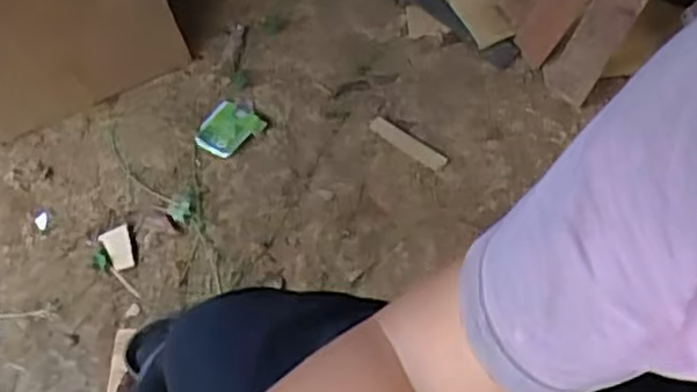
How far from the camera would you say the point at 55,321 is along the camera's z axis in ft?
3.524

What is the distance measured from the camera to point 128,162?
113.2 centimetres

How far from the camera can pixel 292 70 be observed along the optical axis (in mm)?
1201

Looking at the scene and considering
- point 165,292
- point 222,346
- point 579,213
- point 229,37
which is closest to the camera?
point 579,213

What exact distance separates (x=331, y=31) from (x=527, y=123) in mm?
349

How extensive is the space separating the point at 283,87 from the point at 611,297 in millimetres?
910

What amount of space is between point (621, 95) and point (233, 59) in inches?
36.38

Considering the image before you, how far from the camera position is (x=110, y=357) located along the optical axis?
1.068 m

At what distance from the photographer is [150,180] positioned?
1.132 meters

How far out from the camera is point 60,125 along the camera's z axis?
3.845 feet

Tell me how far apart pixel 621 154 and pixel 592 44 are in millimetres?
918

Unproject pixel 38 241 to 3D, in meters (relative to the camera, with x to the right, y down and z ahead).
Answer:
(-0.437, 0.063, 1.133)

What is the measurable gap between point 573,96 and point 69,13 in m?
0.769

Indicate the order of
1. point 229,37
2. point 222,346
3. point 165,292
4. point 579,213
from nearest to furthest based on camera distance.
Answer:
point 579,213 < point 222,346 < point 165,292 < point 229,37

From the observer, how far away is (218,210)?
3.695ft

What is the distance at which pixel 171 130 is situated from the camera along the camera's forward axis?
1.153 meters

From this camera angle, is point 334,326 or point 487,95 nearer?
point 334,326

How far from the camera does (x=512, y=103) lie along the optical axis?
1.239 m

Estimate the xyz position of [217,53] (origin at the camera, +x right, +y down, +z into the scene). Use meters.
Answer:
(-0.204, -0.223, 1.208)

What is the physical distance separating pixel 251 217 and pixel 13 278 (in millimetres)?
333

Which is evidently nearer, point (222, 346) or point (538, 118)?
point (222, 346)

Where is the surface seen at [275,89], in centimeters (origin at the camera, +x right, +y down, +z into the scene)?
(-11.2, -16.4, 119.0)
